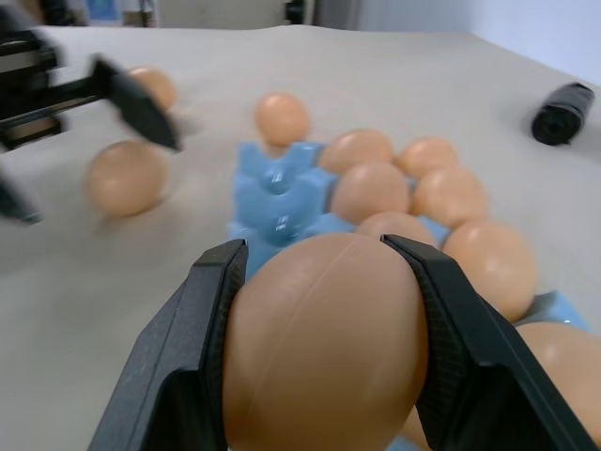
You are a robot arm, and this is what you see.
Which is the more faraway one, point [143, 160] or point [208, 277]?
point [143, 160]

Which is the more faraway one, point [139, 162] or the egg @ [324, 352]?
point [139, 162]

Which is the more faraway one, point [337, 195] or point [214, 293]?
point [337, 195]

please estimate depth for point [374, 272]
approx. 73 mm

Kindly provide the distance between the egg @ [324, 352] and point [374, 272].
approx. 19 mm

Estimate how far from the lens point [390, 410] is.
approx. 65 mm

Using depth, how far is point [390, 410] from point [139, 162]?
approx. 196 mm

